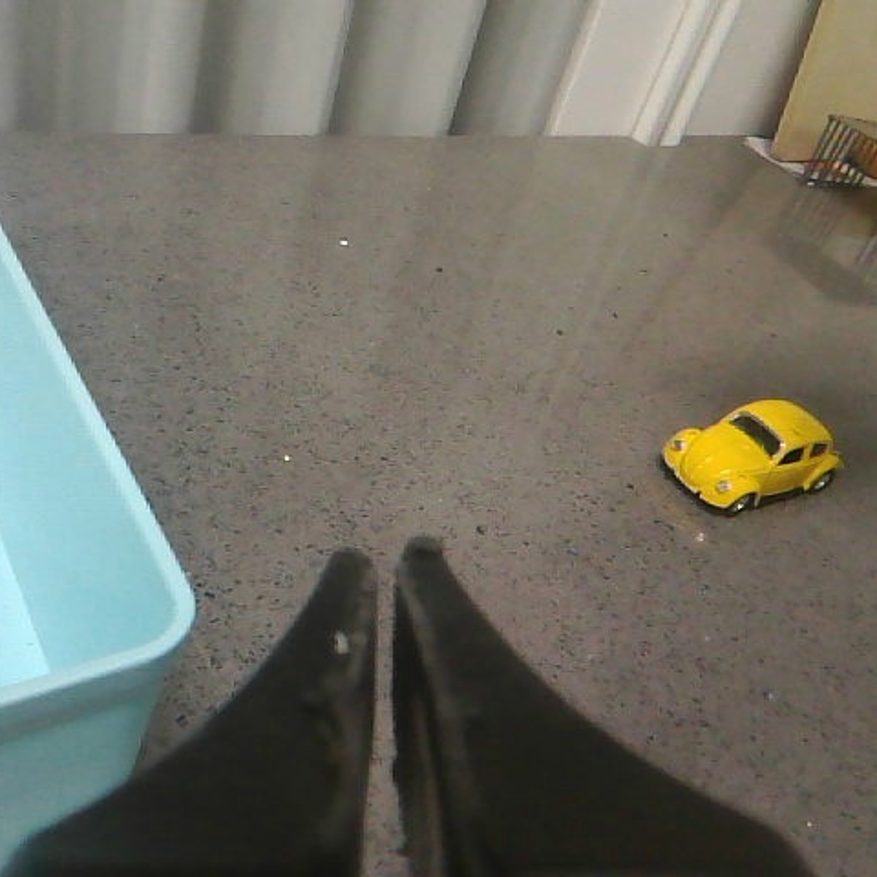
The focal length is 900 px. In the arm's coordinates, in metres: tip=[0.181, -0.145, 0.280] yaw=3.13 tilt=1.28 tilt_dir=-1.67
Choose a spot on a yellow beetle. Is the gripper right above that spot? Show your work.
Yellow beetle: at (768, 448)
Spot straight below the gripper: below the picture
Gap right in the picture ~ 0.241 m
Gap up in the picture ~ 0.268 m
Picture right, in the arm's axes = (cos(yaw), sin(yaw)) = (cos(3.13), sin(3.13)) = (-1.000, 0.012)
Picture up, in the arm's axes = (-sin(yaw), cos(yaw)) = (-0.012, -1.000)
Move = gap right * picture right + gap up * picture up = 0.241 * (-1.000, 0.012) + 0.268 * (-0.012, -1.000) = (-0.244, -0.265) m
New position = tip + move = (0.181, -0.145) + (-0.244, -0.265) = (-0.063, -0.410) m
Length of the move = sqrt((-0.244)**2 + (-0.265)**2) = 0.360 m
Lined up (within 0.02 m)? 0.360 >= 0.02, so no
